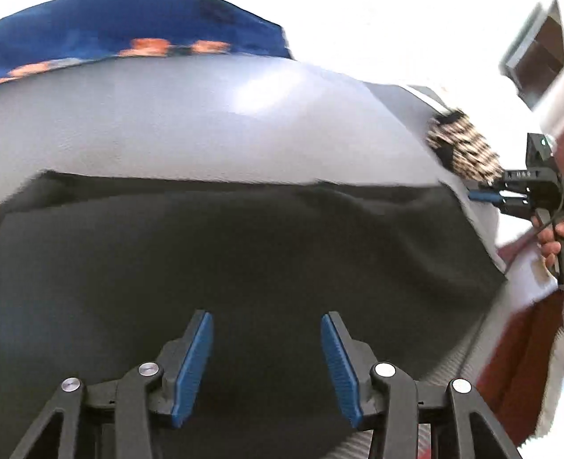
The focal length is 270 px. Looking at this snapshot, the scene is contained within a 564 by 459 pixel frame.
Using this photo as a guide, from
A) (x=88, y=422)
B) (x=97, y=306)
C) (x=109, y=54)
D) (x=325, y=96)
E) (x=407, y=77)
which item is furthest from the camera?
(x=407, y=77)

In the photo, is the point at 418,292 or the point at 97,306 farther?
the point at 418,292

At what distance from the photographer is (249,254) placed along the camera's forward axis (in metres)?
0.197

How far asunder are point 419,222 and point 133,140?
33.5 centimetres

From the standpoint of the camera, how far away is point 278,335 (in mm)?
173

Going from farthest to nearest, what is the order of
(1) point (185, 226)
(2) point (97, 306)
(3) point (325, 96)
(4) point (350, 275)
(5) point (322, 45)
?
(5) point (322, 45) > (3) point (325, 96) > (4) point (350, 275) > (1) point (185, 226) > (2) point (97, 306)

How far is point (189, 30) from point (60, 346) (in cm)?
42.0

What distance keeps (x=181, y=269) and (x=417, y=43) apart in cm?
86.8

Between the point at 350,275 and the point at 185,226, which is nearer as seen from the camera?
the point at 185,226

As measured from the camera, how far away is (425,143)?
0.638 metres

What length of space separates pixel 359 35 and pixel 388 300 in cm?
62.3

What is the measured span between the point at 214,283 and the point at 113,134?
0.181 m

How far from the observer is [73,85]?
23.6cm

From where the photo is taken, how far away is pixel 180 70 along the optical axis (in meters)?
0.318

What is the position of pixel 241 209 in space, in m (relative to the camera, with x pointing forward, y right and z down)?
(0.212, -0.031, -0.015)

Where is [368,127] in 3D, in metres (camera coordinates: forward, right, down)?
(0.417, 0.144, -0.170)

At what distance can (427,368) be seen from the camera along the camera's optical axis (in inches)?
7.91

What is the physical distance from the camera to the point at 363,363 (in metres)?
0.079

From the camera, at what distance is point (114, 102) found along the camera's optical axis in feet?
0.799

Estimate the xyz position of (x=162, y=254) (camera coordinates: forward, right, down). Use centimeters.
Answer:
(16.7, -7.8, 1.6)

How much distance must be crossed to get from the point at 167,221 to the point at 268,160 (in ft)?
0.426

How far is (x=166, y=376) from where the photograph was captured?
68mm

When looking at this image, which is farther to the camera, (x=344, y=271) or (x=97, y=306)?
(x=344, y=271)
